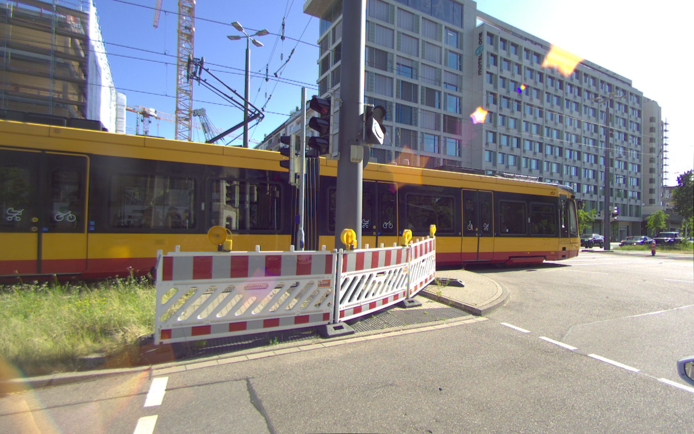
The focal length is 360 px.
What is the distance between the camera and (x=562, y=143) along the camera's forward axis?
62638 mm

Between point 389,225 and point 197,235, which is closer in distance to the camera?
point 197,235

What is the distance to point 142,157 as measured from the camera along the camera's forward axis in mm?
7881

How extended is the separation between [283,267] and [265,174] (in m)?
5.29

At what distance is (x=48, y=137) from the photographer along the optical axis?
7155 mm

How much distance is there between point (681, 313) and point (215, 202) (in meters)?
9.99

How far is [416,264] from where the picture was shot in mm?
7131

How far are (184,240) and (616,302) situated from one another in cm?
921

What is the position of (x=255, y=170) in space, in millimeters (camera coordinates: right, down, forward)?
(-2390, -1211, 9051)

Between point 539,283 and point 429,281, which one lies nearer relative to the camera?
point 429,281

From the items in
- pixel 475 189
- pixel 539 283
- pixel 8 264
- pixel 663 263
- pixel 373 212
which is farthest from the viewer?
pixel 663 263

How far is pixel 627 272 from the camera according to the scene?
11.8 meters

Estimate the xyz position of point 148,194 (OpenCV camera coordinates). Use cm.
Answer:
(-458, -55, 807)

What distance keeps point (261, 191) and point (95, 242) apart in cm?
371

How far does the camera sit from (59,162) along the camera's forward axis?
7220mm

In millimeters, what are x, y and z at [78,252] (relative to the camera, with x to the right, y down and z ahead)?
(-5599, 654, 7364)

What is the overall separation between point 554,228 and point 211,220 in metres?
12.9

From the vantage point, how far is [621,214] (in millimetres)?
72795

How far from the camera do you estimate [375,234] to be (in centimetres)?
1053

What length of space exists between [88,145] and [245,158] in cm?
323

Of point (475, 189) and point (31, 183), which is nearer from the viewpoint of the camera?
point (31, 183)

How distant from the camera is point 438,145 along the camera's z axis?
166ft

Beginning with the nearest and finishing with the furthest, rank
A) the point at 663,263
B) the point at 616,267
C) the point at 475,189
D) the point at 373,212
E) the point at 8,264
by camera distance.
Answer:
the point at 8,264 → the point at 373,212 → the point at 475,189 → the point at 616,267 → the point at 663,263
